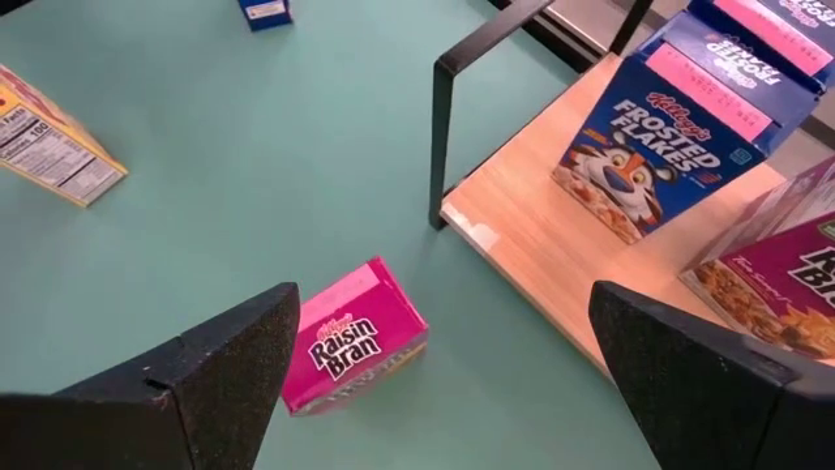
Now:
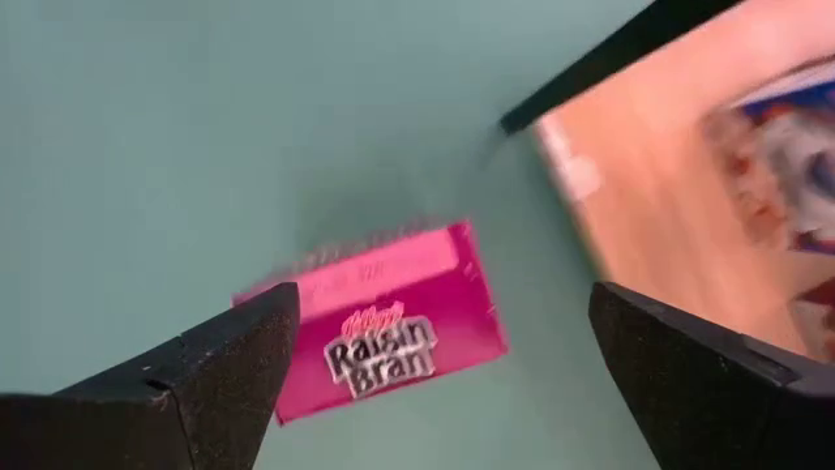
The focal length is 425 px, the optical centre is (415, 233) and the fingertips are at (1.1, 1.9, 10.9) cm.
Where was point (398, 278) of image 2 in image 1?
[345, 298]
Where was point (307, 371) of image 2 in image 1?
[298, 368]
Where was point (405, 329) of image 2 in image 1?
[355, 327]
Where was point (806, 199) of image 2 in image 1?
[618, 195]
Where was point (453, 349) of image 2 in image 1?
[389, 333]
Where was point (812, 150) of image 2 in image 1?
[601, 165]
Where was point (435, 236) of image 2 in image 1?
[363, 268]
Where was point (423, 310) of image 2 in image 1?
[364, 314]
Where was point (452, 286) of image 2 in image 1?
[379, 295]
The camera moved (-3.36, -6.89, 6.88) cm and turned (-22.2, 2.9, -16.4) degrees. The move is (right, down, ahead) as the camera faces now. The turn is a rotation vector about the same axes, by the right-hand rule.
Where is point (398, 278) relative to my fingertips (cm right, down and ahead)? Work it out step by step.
Same point in image 1: (345, 298)
Lens distortion: small
With the camera's turn undone = (345, 298) rotated by (22.2, -2.9, 16.4) degrees = (329, 106)
Disparity in y = 106 - 278 = -172 px
Pixels from centre = 106 - 233 = -127 px
Depth = (focal length * move down - pixels from centre * move ahead) / disparity = (425 * (-6.89) - (-127) * 6.88) / (-172) = (-2928.25 - (-873.76)) / (-172) = -2054.49 / (-172) = 11.9 cm
Right of the camera = (x - centre x) * depth / focal length = (398 - 415) * 11.9 / 425 = -0.5 cm
Down from the camera = (y - centre y) * depth / focal length = (278 - 233) * 11.9 / 425 = 1.3 cm
From the fingertips = (right, down, depth) - fingertips = (-0.5, 1.3, 11.9) - (1.1, 1.9, 10.9) = (-1.6, -0.6, 1.0) cm
Is that point where the fingertips would close? maybe
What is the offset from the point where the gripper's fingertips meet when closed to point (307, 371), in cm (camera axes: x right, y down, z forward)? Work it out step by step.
Same point in image 1: (298, 368)
Lens distortion: small
With the camera's turn undone = (298, 368) rotated by (22.2, -2.9, 16.4) degrees = (269, 161)
Disparity in y = 161 - 371 = -210 px
Pixels from centre = 161 - 233 = -72 px
Depth = (focal length * move down - pixels from centre * move ahead) / disparity = (425 * (-6.89) - (-72) * 6.88) / (-210) = (-2928.25 - (-495.36)) / (-210) = -2432.89 / (-210) = 11.6 cm
Right of the camera = (x - centre x) * depth / focal length = (307 - 415) * 11.6 / 425 = -2.9 cm
Down from the camera = (y - centre y) * depth / focal length = (371 - 233) * 11.6 / 425 = 3.8 cm
From the fingertips = (right, down, depth) - fingertips = (-2.9, 3.8, 11.6) - (1.1, 1.9, 10.9) = (-4.0, 1.9, 0.7) cm
Is that point where the fingertips would close? no
